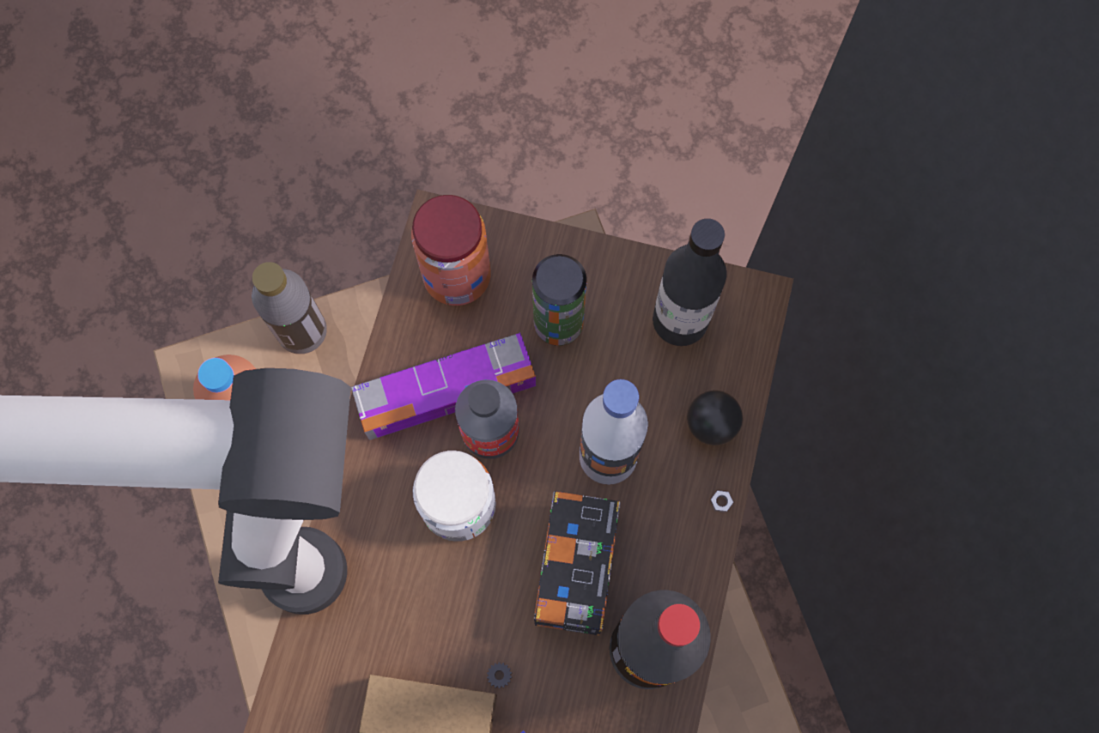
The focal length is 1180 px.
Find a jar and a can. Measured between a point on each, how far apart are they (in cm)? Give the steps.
Jar: at (454, 495), depth ≈ 111.5 cm
Can: at (559, 299), depth ≈ 113.1 cm
Offset in the image plane ≈ 21.1 cm
Depth offset = 113.1 - 111.5 = 1.6 cm
Distance = √(offset in the image plane² + depth offset²) = √(21.1² + 1.6²) = 21.2 cm
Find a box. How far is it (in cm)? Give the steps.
Location: (577, 563)
Edges: (567, 630), (587, 496)
Size in the image = √((587 - 567)² + (630 - 496)²) = 135 px
Actual size ≈ 12.7 cm
Depth = focal length · actual size / size in the image = 1180 · 12.7 / 135 = 111.0 cm
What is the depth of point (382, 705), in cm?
111.0
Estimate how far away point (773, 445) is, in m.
1.90
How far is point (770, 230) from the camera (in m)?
1.56
